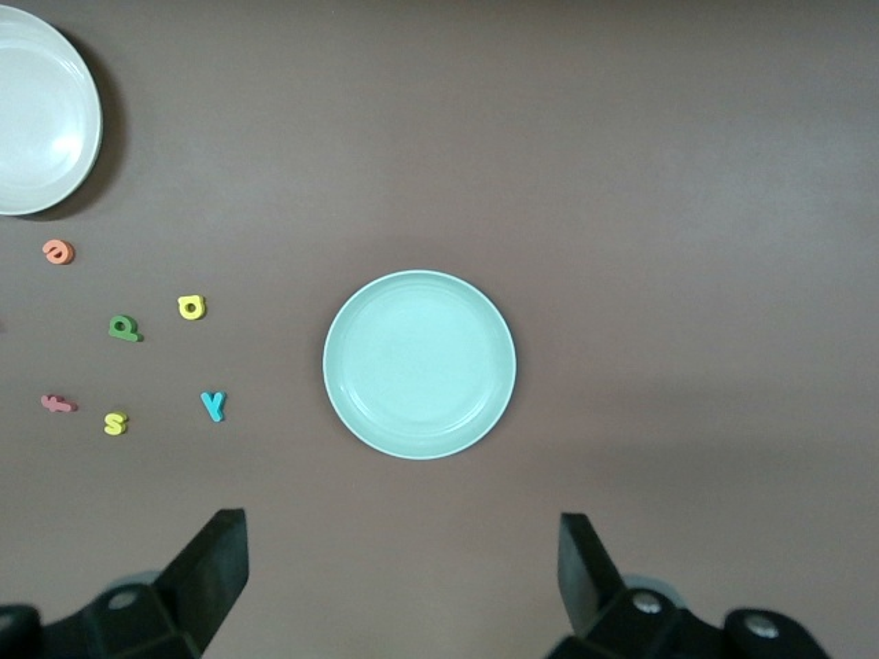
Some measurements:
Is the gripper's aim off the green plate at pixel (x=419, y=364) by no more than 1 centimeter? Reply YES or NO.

NO.

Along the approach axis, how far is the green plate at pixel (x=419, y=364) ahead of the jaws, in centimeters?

About 40.6 centimeters.

